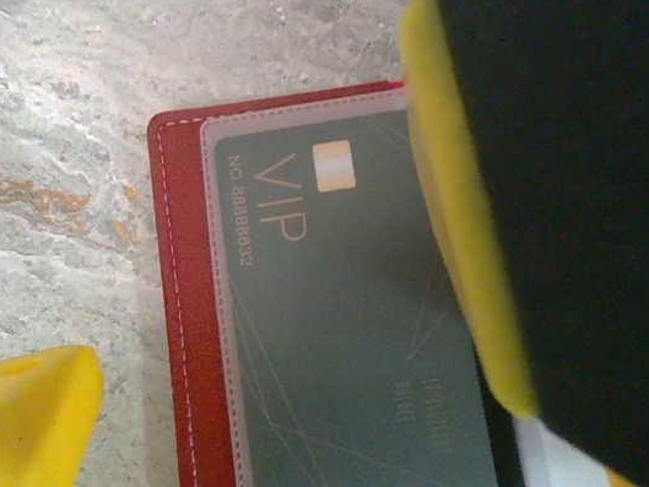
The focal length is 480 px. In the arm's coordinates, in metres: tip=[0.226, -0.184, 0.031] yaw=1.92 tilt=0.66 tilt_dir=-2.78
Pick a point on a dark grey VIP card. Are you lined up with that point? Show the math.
Dark grey VIP card: pixel (340, 328)
Spot straight below the gripper: (340, 368)
Offset right in the picture ≈ 0.000 m
Offset up in the picture ≈ 0.009 m
Picture right, in the arm's axes = (cos(yaw), sin(yaw)) = (cos(1.92), sin(1.92)) = (-0.342, 0.940)
Picture up, in the arm's axes = (-sin(yaw), cos(yaw)) = (-0.940, -0.342)
Move = offset right × picture right + offset up × picture up = 0.000 × (-0.342, 0.940) + 0.009 × (-0.940, -0.342) = (-0.008, -0.003) m
Target = tip + move = (0.226, -0.184) + (-0.008, -0.003) = (0.218, -0.187) m
Distance to move = √((-0.008)² + (-0.003)²) = 0.009 m
Lined up (within 0.02 m)? 0.009 < 0.02, so yes
